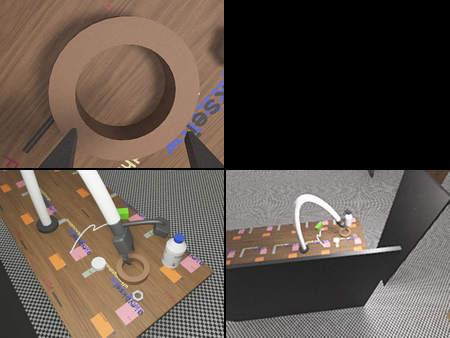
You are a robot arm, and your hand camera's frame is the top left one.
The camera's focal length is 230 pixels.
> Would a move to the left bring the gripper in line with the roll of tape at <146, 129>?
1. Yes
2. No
2.
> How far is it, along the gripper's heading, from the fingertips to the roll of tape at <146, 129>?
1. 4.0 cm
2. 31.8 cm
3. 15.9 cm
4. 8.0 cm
1.
